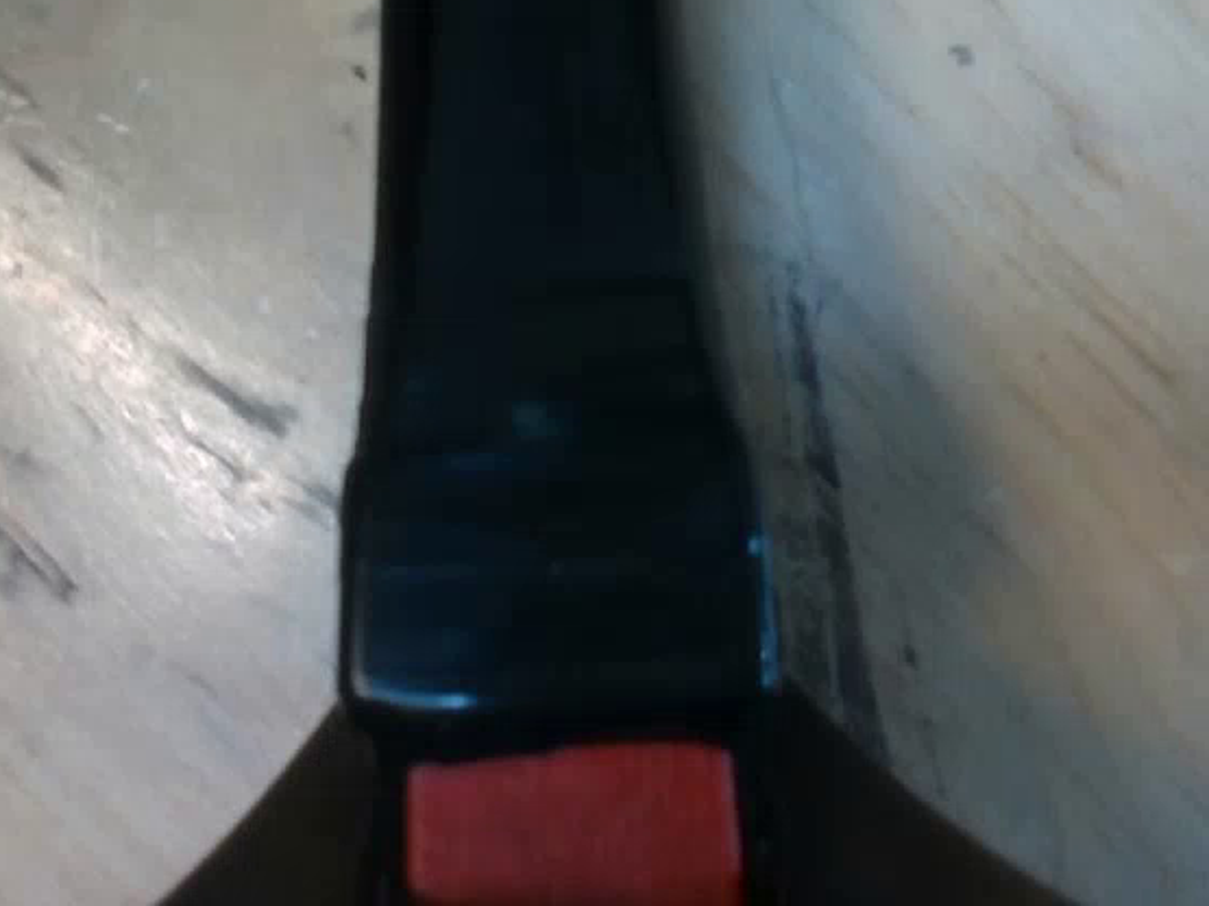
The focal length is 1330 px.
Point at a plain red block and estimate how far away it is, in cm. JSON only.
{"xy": [630, 824], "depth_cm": 7.7}
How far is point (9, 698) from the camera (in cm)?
13.7
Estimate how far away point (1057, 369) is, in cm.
12.4
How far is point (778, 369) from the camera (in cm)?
12.8
